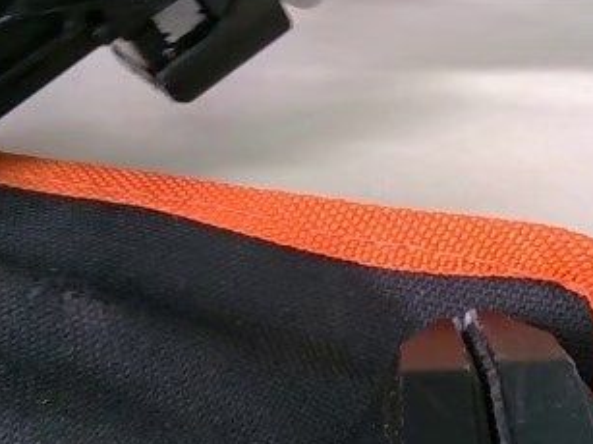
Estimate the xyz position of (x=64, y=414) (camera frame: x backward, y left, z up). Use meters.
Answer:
(-0.100, 0.029, -0.025)

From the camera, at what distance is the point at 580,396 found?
0.230ft

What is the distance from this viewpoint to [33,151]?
16.4 cm

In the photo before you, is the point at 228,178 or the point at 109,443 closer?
the point at 109,443

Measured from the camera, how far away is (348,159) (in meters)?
0.156

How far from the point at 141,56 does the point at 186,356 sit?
60 mm

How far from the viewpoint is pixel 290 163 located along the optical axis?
0.512 ft

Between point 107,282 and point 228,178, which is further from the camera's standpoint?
point 228,178

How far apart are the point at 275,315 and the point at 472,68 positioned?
3.70 inches

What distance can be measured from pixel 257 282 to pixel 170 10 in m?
0.052

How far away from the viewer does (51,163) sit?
0.137 metres

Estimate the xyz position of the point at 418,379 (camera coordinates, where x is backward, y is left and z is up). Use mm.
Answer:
(-76, -12, -16)

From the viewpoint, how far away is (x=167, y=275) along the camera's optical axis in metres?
0.118

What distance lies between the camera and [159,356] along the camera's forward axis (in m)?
0.106

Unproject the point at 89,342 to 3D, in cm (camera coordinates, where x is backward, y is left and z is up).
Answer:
(-10.9, 2.8, -1.7)

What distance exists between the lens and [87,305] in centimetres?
11.3

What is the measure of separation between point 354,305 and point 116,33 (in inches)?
2.61

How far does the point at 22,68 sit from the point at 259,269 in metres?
0.056

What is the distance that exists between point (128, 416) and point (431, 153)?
8.4 cm

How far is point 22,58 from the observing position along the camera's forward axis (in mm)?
136
